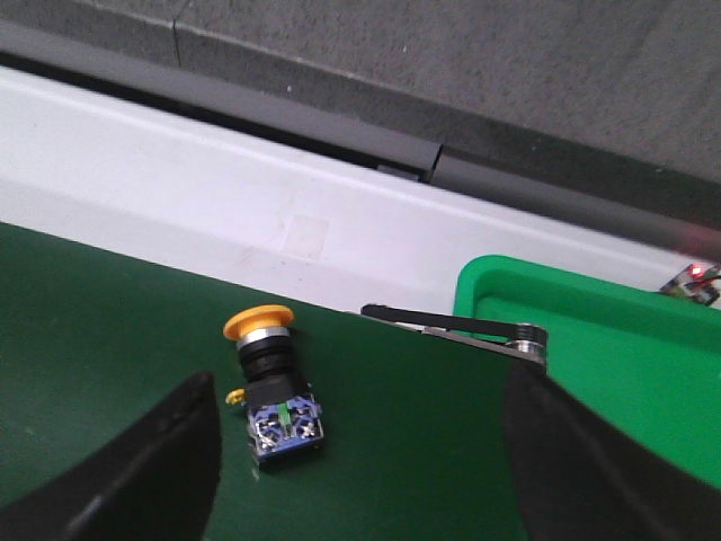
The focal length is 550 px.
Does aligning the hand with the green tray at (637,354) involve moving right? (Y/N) Y
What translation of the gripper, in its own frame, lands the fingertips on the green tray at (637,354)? 0.209 m right, then 0.148 m down, then 0.278 m forward
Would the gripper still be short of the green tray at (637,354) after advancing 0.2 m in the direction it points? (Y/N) Y
